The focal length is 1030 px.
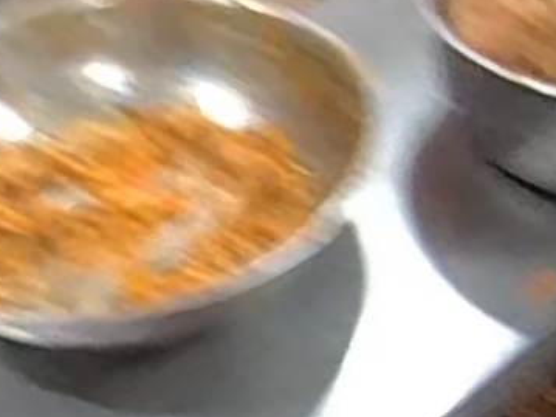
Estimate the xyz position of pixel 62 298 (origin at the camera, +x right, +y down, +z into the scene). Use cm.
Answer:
(-10.4, 4.3, 49.6)

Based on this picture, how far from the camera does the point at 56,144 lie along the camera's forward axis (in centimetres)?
57.3

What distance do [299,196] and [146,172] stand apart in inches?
3.49

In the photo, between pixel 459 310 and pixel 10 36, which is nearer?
pixel 10 36

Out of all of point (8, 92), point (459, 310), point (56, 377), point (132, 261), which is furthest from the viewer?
point (459, 310)

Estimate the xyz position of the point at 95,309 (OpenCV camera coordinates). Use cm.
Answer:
(-8.6, 4.7, 48.2)

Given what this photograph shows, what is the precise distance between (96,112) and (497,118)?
224mm

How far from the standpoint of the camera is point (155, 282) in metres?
0.491

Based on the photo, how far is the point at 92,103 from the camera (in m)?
0.593

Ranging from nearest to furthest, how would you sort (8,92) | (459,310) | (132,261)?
(132,261), (8,92), (459,310)

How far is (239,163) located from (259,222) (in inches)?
2.30

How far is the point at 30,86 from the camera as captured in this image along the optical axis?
0.571 m

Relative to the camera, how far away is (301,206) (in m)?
0.519

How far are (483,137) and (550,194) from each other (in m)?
0.045

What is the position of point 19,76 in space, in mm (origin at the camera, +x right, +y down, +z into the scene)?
(-143, -73, 569)

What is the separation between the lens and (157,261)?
50.4 centimetres

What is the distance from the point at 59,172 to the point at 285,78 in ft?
0.437

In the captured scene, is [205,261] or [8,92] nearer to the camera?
[205,261]

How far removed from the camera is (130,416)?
0.447 metres

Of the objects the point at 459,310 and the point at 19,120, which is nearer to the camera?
the point at 19,120

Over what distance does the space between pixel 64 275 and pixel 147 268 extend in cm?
4.4

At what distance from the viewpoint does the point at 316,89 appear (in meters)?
0.564

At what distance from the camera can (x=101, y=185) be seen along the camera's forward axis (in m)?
0.554
